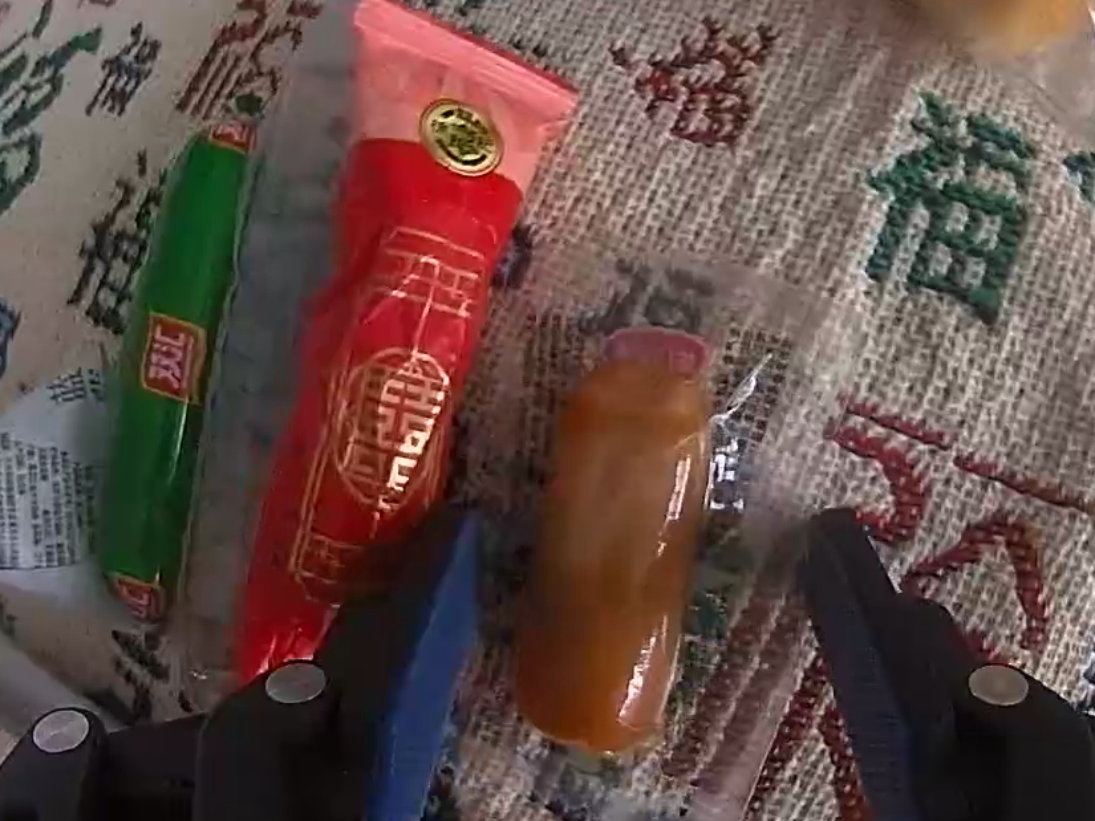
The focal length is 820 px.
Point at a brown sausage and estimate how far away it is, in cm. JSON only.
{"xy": [615, 540], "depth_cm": 11.4}
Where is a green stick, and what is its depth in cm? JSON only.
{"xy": [173, 356], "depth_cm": 12.8}
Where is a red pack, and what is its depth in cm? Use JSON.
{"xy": [392, 368], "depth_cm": 11.3}
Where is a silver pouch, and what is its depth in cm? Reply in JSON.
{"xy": [20, 486], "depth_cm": 11.9}
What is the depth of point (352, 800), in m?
0.06
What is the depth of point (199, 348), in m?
0.13
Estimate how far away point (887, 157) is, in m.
0.13
